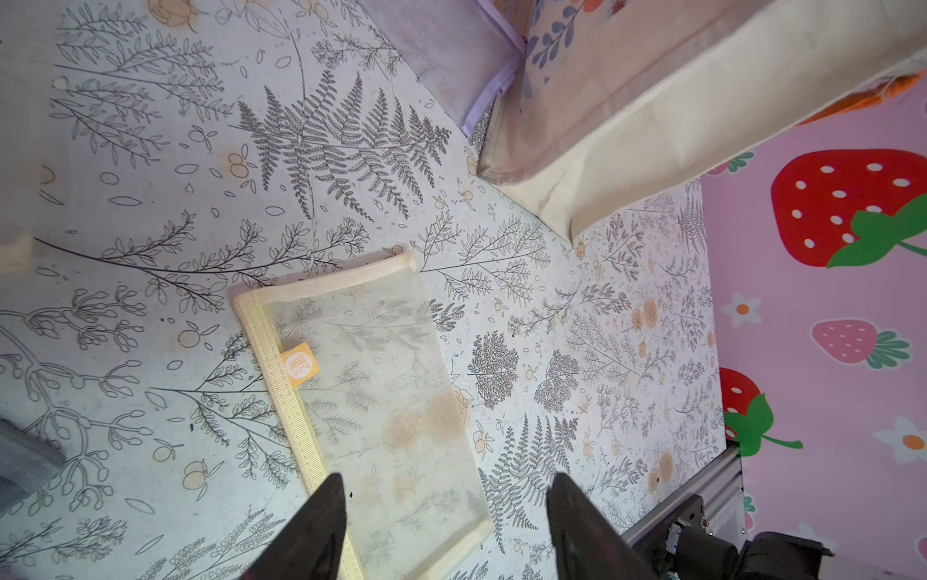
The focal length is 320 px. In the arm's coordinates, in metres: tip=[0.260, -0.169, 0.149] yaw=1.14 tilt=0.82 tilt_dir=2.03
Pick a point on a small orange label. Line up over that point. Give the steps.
Small orange label: pixel (301, 365)
Going straight down, the gripper lands at: (331, 411)
Gap right in the picture ≈ -0.021 m
Gap up in the picture ≈ 0.028 m
Picture right, in the arm's axes = (cos(yaw), sin(yaw)) = (cos(1.14), sin(1.14)) = (0.418, 0.909)
Picture up, in the arm's axes = (-sin(yaw), cos(yaw)) = (-0.909, 0.418)
Move = gap right × picture right + gap up × picture up = -0.021 × (0.418, 0.909) + 0.028 × (-0.909, 0.418) = (-0.034, -0.007) m
Goal = tip + move = (0.260, -0.169) + (-0.034, -0.007) = (0.226, -0.176) m
Distance to move = √((-0.034)² + (-0.007)²) = 0.035 m
Lined up before moving (within 0.02 m)? 0.035 ≥ 0.02, so no
